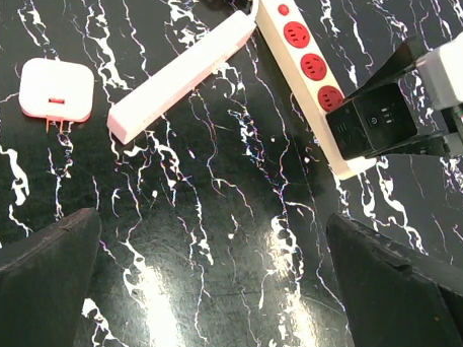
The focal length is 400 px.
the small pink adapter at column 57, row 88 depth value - 372 millimeters
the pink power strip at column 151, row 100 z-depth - 376 millimeters
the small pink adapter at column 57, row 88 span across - 64 millimeters
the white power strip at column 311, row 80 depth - 471 millimeters
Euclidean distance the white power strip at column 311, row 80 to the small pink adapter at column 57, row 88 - 283 millimeters
